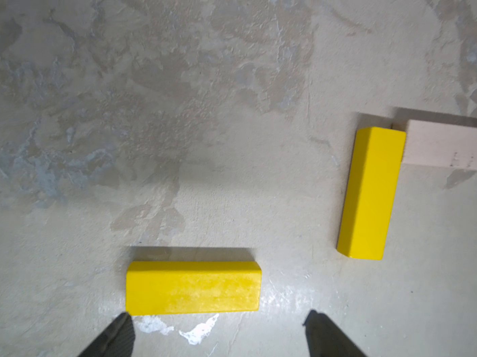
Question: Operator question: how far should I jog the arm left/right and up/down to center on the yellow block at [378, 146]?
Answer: Move 10.8 cm to the right and 4.5 cm up to align with the yellow block at [378, 146].

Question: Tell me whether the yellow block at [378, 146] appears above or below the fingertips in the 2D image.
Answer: The yellow block at [378, 146] appears above the fingertips in the 2D image.

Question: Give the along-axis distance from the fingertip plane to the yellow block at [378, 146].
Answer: About 9.7 cm.

